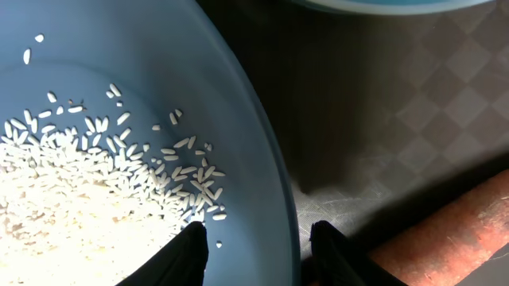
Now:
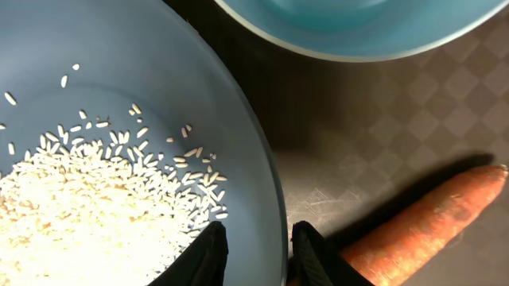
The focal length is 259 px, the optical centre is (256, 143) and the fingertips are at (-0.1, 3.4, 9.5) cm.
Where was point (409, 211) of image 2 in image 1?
[446, 214]
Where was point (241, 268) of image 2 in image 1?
[240, 276]
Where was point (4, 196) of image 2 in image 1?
out of view
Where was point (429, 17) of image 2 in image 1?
out of view
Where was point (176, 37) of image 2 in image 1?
out of view
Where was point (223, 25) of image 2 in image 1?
out of view
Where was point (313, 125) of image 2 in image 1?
[327, 107]
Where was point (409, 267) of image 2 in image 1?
[445, 283]
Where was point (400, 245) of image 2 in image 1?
[434, 258]
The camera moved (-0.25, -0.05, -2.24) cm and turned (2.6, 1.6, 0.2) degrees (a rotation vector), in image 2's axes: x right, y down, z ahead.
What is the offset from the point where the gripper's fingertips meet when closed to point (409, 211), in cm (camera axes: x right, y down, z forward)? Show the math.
In image 1: (446, 214)
Lens distortion: small
Corrected for the turn = (446, 214) rotated by (-2.6, -1.6, -0.2) degrees = (438, 225)
Parallax in x = 438 - 409 = 29 px
Pixels from centre = 438 - 256 = 182 px
Depth = (focal length * move right - pixels from centre * move ahead) / parallax = (259 * (-0.25) - 182 * (-2.24)) / 29 = (-64.75 - (-407.68)) / 29 = 342.93 / 29 = 11.8 cm
Right of the camera = (x - centre x) * depth / focal length = (409 - 256) * 11.8 / 259 = 7.0 cm
Down from the camera = (y - centre y) * depth / focal length = (211 - 143) * 11.8 / 259 = 3.1 cm
From the fingertips = (right, down, depth) - fingertips = (7.0, 3.1, 11.8) - (-0.1, 3.4, 9.5) = (7.1, -0.3, 2.3) cm
Would closing now pinch that exact spot? no
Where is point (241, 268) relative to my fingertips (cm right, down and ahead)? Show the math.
In image 1: (240, 276)
Lens distortion: small
Corrected for the turn = (240, 276) rotated by (-2.6, -1.6, -0.2) degrees = (233, 292)
Parallax in y = 292 - 268 = 24 px
Pixels from centre = 292 - 143 = 149 px
Depth = (focal length * move down - pixels from centre * move ahead) / parallax = (259 * (-0.05) - 149 * (-2.24)) / 24 = (-12.95 - (-333.76)) / 24 = 320.81 / 24 = 13.4 cm
Right of the camera = (x - centre x) * depth / focal length = (241 - 256) * 13.4 / 259 = -0.8 cm
Down from the camera = (y - centre y) * depth / focal length = (268 - 143) * 13.4 / 259 = 6.5 cm
From the fingertips = (right, down, depth) - fingertips = (-0.8, 6.5, 13.4) - (-0.1, 3.4, 9.5) = (-0.7, 3.1, 3.9) cm
Would closing now pinch that exact spot? no
